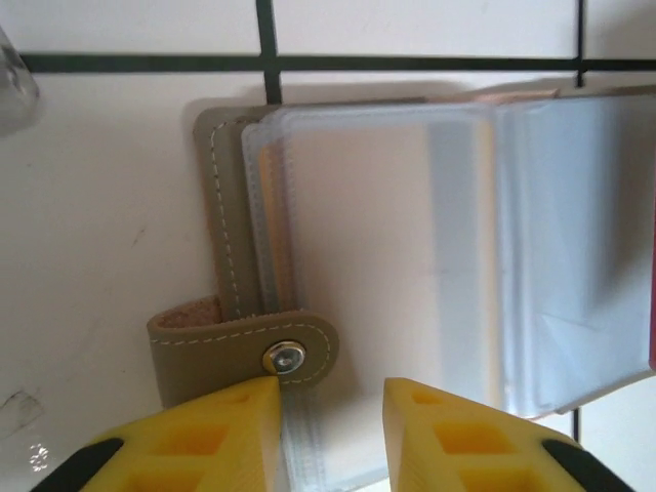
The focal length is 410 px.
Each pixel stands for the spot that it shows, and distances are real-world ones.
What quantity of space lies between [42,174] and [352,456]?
4.03 inches

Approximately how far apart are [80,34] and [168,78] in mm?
17

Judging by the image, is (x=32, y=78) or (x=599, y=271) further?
(x=599, y=271)

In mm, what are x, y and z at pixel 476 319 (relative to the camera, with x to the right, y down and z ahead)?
(42, 20, 113)

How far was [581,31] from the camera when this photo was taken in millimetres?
124

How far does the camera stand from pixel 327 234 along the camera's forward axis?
95 mm

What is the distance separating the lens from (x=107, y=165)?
84mm

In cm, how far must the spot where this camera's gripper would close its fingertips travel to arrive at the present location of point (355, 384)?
1.0

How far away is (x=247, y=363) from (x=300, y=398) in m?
0.020

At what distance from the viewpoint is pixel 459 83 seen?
0.111 meters

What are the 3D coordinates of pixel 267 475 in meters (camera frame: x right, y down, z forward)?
(-0.012, 0.046, 0.081)

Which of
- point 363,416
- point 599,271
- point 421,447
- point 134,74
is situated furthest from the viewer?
point 599,271

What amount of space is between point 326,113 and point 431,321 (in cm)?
5.9

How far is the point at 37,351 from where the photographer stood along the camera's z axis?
83 mm

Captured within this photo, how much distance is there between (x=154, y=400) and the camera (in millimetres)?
93

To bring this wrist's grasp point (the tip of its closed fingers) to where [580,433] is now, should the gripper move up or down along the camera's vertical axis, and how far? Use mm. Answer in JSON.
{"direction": "down", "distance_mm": 34}

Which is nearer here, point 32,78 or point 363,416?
point 32,78

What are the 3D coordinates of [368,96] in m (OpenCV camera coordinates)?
(0.011, -0.038, 0.102)

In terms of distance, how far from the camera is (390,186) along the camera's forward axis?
0.323ft

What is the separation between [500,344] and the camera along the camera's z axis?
119 millimetres

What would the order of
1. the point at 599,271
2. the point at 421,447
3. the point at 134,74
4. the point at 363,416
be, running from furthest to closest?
the point at 599,271
the point at 363,416
the point at 134,74
the point at 421,447

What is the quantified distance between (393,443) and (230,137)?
74 millimetres

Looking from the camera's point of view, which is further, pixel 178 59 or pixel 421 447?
pixel 178 59

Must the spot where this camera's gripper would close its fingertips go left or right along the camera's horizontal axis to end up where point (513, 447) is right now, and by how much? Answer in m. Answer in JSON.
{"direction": "right", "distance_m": 0.028}

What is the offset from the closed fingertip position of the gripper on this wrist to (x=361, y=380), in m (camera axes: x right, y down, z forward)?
(0.008, -0.001, 0.009)

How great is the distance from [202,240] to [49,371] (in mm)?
42

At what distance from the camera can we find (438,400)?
0.256ft
